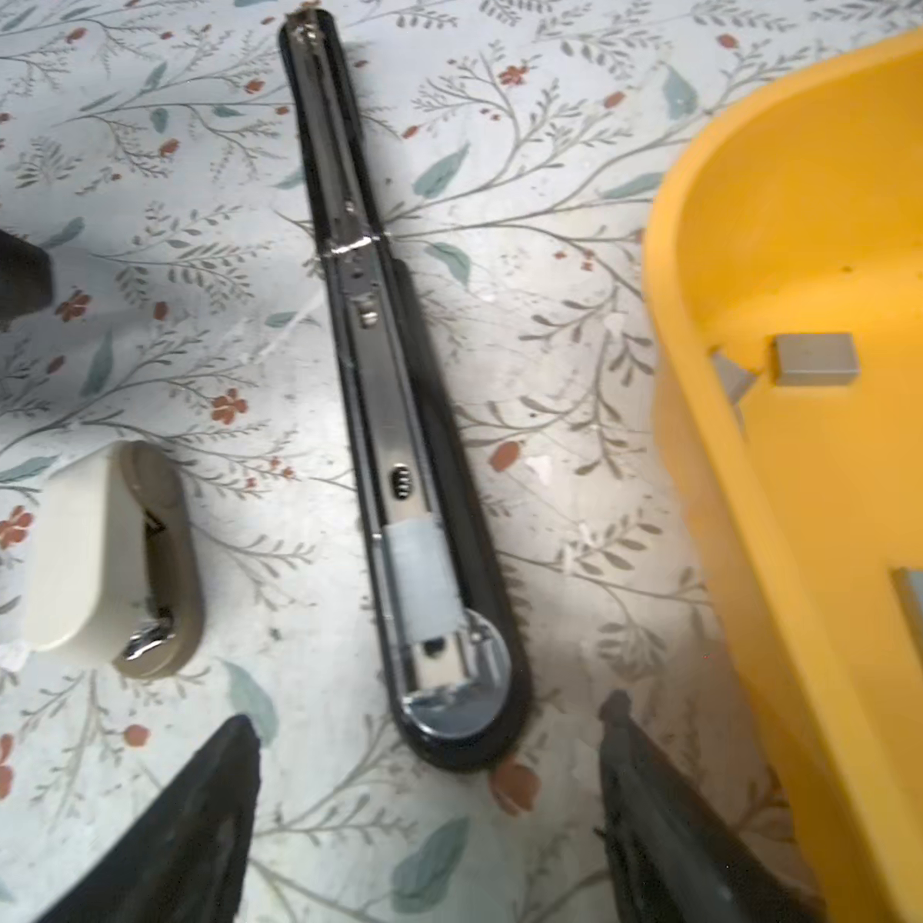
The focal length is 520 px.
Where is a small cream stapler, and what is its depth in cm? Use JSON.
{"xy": [114, 607], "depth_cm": 12.8}
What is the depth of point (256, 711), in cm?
14.4
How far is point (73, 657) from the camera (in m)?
0.124
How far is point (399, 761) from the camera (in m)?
0.131
